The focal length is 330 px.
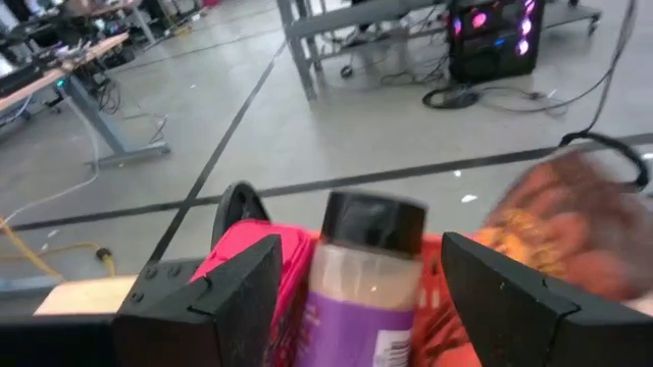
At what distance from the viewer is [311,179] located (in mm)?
1726

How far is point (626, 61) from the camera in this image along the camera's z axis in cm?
181.3

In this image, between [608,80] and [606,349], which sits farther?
[608,80]

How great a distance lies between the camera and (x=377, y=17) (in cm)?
206.6

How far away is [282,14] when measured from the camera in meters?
2.104

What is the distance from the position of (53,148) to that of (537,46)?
13.243 feet

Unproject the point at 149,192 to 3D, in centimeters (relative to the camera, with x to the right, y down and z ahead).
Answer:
(-111.9, 3.1, 204.7)

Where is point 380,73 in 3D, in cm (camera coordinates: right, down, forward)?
(38.7, -86.3, 251.1)

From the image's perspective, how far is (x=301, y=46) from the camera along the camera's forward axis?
7.400 ft

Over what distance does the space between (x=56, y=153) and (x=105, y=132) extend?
111.3 cm

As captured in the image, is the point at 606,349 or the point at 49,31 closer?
the point at 606,349

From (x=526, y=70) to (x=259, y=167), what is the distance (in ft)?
5.665

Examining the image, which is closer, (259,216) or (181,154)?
(259,216)

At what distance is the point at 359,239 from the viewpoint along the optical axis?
0.450ft

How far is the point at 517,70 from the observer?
2.004 metres

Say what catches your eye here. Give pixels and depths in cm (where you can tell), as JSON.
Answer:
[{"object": "small bottle", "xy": [368, 275], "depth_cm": 13.2}, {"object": "pink packet", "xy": [290, 248]}]

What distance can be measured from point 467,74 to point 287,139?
1.193 meters

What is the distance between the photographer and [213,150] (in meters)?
2.252
